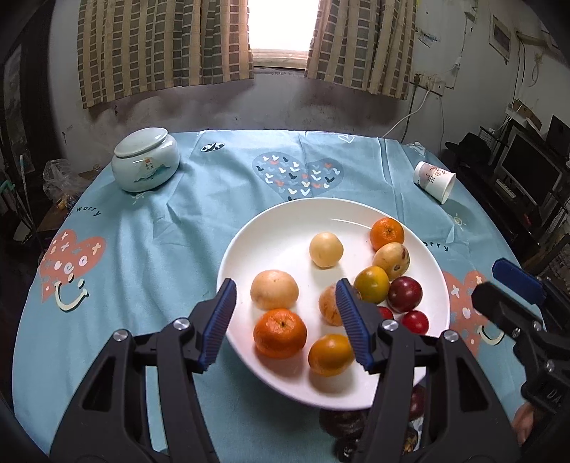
- The lidded ceramic jar at pixel 145,164 is less than 0.58 m from camera, true?
= yes
- Need depth of the point at 391,246 from the camera. Measure in m.
= 0.222
- Guess how far the paper cup at pixel 435,180 is from the lens. Measure in m.
= 0.356
- Is the point at 441,347 nearer to the camera than the white plate at pixel 249,249, or the other way round?
= point at 441,347
- Camera-wise, the point at 262,115 or the point at 242,372, which is closer?
= point at 242,372
- How far away from the viewer does the point at 144,136 sit in m?
= 0.307
